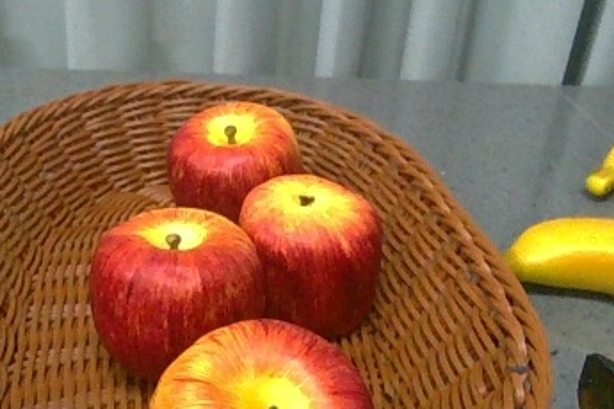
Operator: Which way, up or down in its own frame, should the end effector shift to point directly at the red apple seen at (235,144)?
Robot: down
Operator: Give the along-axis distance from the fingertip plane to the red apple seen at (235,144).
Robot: 24.6 centimetres
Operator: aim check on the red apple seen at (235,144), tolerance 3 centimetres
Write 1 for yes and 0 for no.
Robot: 0
